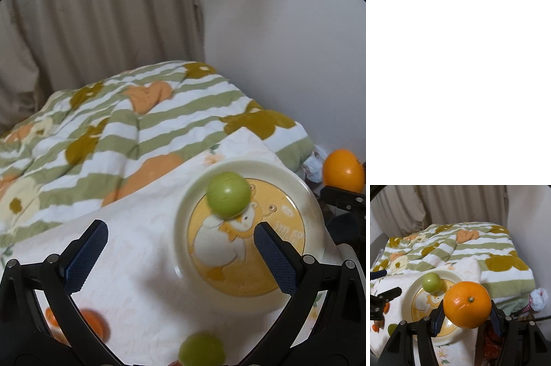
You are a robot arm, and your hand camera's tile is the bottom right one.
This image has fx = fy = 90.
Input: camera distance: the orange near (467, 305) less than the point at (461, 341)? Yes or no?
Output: Yes.
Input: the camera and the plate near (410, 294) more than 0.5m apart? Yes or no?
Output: No.
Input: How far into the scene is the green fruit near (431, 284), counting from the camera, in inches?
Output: Approximately 7.8in.
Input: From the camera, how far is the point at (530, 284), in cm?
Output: Approximately 28.5cm.
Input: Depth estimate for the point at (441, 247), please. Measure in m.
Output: Approximately 0.599m.
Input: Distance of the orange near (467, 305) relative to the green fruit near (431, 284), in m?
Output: Approximately 0.141m.
